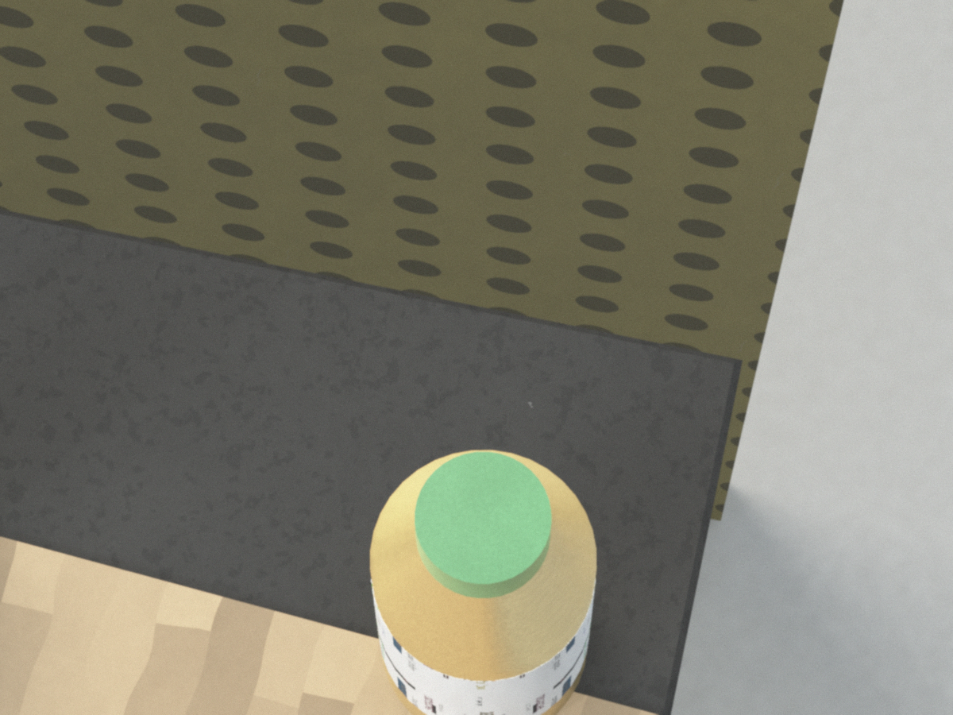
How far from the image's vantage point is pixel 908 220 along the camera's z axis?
1786 millimetres

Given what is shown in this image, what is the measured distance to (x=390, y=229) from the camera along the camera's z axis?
1.433 m

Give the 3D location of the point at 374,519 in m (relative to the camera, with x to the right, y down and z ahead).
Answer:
(-0.026, 0.041, 0.889)

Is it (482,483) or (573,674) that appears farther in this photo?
(573,674)

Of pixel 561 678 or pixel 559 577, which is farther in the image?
pixel 561 678

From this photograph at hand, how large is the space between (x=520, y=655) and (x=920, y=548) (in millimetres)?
966

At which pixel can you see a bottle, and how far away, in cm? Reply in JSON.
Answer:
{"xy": [483, 587], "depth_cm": 76.4}

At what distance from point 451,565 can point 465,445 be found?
0.441 feet

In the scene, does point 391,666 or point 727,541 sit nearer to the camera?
point 391,666

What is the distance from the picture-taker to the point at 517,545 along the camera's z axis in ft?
2.505

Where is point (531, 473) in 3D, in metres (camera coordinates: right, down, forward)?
(0.012, 0.025, 0.769)

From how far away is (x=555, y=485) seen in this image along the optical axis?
799mm

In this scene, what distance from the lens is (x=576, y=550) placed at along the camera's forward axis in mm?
791

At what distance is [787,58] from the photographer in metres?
1.184

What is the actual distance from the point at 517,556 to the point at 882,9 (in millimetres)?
1101

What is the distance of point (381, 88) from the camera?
1289 mm

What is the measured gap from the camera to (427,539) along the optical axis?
76.4cm

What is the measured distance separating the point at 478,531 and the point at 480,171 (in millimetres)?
593
